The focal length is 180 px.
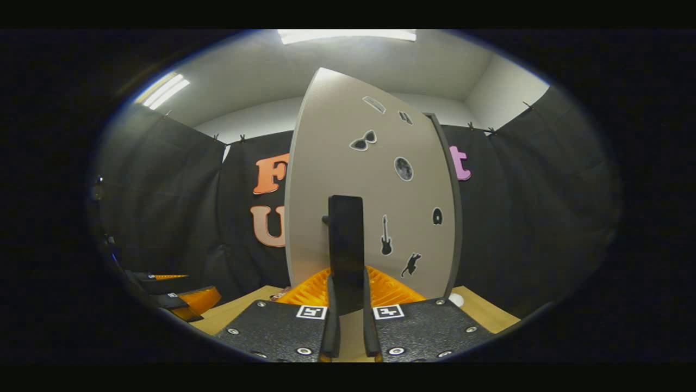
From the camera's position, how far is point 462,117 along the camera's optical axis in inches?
70.60

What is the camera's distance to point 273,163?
2.939 ft

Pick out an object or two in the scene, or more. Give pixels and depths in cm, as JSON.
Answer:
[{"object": "dark upright door handle", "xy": [346, 245], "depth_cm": 12.5}]

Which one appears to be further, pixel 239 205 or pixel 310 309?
pixel 239 205

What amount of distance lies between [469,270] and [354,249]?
1.027m

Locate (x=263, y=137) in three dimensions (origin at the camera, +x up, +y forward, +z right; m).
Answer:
(0.448, 0.923, -0.537)

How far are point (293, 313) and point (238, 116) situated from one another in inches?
104.22

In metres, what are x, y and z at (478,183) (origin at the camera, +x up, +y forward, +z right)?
(0.114, 0.828, 0.782)

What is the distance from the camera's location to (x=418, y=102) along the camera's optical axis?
1.786 meters

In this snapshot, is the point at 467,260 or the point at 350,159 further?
the point at 467,260

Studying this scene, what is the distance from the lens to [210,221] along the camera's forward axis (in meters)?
0.784

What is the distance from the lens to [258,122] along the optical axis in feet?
5.859

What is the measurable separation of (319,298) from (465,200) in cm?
101.2

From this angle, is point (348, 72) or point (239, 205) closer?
point (239, 205)

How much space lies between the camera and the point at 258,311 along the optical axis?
2.23 inches

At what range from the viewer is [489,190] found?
79.3cm

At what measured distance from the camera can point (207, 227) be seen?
776 millimetres

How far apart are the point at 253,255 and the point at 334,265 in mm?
897
